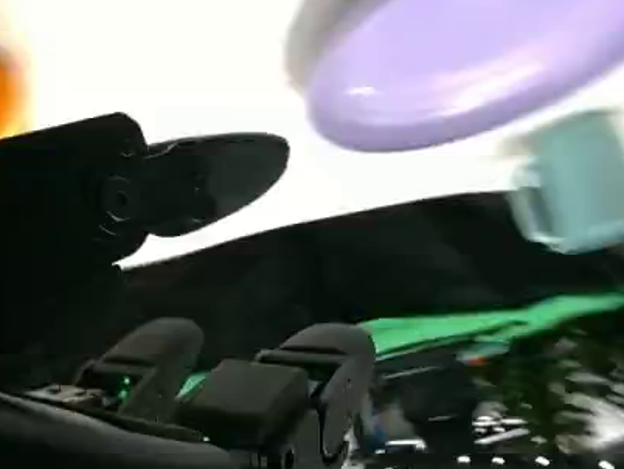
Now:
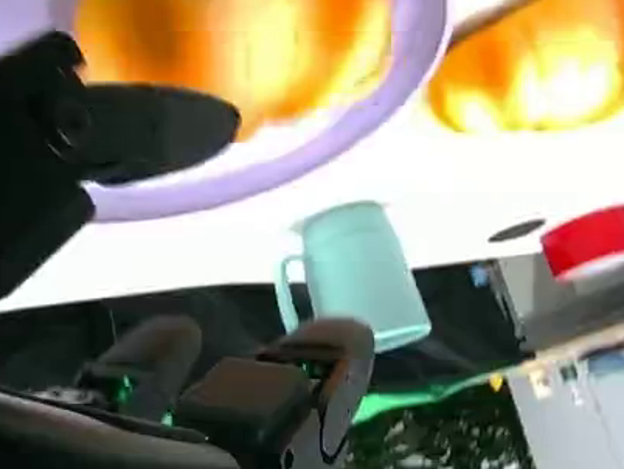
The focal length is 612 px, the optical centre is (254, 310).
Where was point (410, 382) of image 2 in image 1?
[601, 285]
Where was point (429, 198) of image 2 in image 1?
out of view
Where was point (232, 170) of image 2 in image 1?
[506, 96]
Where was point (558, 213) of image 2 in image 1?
out of view
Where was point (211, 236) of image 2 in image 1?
[455, 152]
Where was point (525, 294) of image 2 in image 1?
out of view
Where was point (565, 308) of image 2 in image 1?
out of view
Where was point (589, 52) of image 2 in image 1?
out of view
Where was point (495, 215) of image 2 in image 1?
out of view
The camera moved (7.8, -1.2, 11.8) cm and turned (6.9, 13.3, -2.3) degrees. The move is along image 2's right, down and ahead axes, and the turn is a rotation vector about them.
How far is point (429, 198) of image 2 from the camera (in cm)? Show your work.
In image 1: out of view, so can't triangulate
Estimated depth ≈ 44.2 cm
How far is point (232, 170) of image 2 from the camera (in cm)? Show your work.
In image 1: (506, 96)
Lens distortion: small
With the camera's turn undone = (506, 96) rotated by (-6.9, -13.3, 2.3) degrees = (353, 193)
Disparity in x = 353 − 232 = 121 px
Pixels from centre = 353 − 254 = 99 px
Depth = (focal length × move right − pixels from centre × move ahead) ÷ disparity = (612 × 7.8 − 99 × 11.8) ÷ 121 = (4773.6 − 1168.2) ÷ 121 = 3605.4 ÷ 121 = 29.8 cm
